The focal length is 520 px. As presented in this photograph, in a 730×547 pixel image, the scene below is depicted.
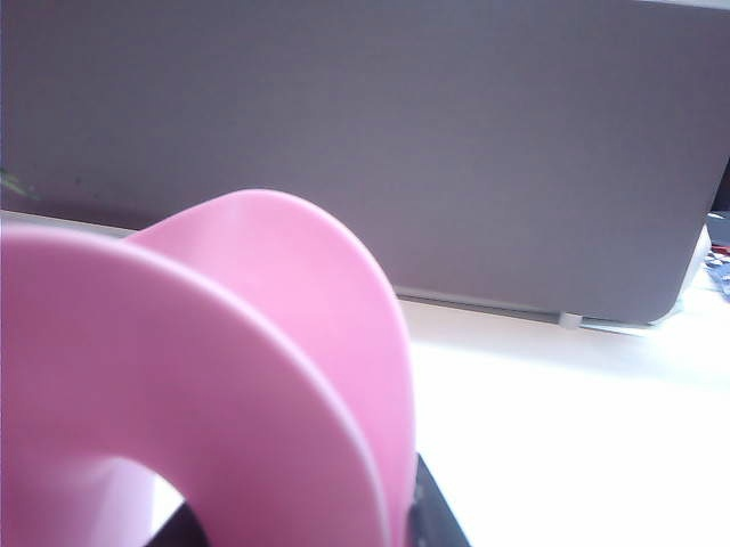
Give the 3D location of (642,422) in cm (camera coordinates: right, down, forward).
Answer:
(24.5, 13.6, 47.2)

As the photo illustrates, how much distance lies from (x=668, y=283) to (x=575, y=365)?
144mm

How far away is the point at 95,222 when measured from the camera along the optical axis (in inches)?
24.91

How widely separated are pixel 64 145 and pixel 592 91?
0.574 m

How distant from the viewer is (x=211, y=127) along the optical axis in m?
0.565

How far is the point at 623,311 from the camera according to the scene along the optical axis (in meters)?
0.601

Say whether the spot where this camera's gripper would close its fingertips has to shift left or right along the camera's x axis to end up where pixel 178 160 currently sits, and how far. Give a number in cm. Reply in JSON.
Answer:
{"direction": "left", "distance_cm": 20.8}

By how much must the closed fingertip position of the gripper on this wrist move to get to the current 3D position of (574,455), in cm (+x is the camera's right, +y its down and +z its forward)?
(17.2, 11.0, 32.3)

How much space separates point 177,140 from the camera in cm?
57.7

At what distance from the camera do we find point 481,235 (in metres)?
0.580

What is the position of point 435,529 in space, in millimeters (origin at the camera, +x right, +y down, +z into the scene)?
(10, 39, 79)

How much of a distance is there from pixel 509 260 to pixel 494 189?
0.085 meters

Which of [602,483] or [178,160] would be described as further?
[178,160]

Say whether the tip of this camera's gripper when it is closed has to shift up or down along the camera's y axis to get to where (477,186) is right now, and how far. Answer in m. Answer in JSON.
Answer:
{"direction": "up", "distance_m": 0.129}

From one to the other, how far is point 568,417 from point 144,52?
0.552 meters

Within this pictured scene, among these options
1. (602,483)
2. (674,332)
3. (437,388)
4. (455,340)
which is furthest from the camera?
(674,332)

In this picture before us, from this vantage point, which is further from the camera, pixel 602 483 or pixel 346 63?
pixel 346 63

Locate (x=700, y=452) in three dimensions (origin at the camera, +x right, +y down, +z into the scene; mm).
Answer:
(278, 153, 439)

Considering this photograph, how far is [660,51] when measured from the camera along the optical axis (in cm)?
48.6

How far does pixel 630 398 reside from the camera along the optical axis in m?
0.507

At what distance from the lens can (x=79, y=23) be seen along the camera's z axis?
0.535 meters

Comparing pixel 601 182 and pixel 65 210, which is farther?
pixel 65 210

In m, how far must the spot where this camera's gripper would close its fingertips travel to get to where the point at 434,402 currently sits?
0.384

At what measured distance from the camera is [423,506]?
0.272 feet

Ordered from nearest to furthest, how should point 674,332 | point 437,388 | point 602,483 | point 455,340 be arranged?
point 602,483 → point 437,388 → point 455,340 → point 674,332

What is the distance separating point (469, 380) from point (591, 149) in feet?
0.866

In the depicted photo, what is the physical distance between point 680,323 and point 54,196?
0.810 m
